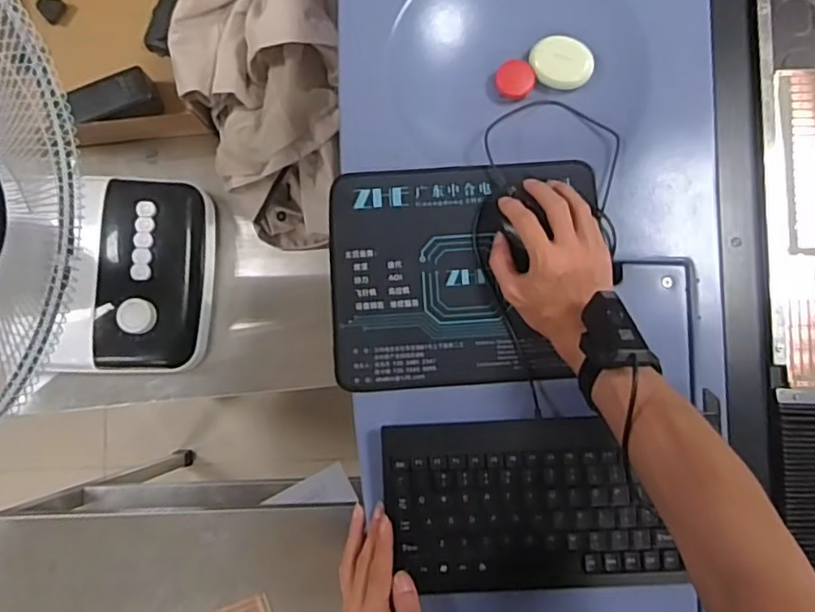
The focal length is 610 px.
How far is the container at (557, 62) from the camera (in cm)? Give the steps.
Endpoints: (528, 61), (594, 61)
Physical size ≈ 6.6 cm
Apparent size = 594 − 528 = 66 px
Distance from the camera = focal length × physical size ÷ apparent size = 610 × 6.6 ÷ 66 = 61.0 cm
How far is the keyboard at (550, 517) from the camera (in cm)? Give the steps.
Endpoints: (386, 511), (647, 500)
Physical size ≈ 23.0 cm
Apparent size = √((647 − 386)² + (511 − 500)²) = 261 px
Distance from the camera = focal length × physical size ÷ apparent size = 610 × 23.0 ÷ 261 = 53.8 cm
